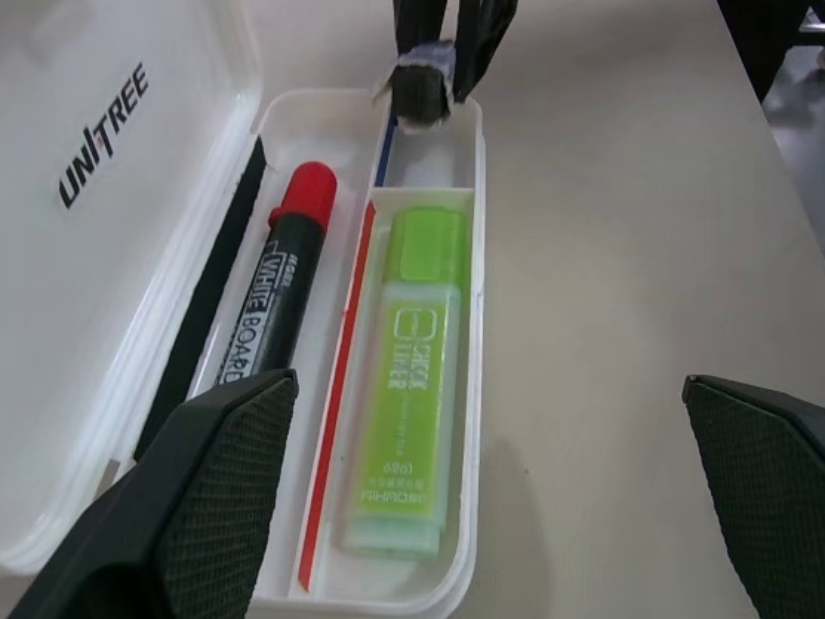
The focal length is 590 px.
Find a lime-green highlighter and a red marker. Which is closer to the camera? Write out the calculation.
Lime-green highlighter: at (396, 514), depth ≈ 13.7 cm
Red marker: at (273, 310), depth ≈ 17.1 cm
Comparison: 13.7 < 17.1
Answer: lime-green highlighter
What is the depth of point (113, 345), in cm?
15.1
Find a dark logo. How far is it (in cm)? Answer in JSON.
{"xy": [83, 166], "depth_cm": 13.9}
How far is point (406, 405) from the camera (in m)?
0.15
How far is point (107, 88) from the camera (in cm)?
14.6
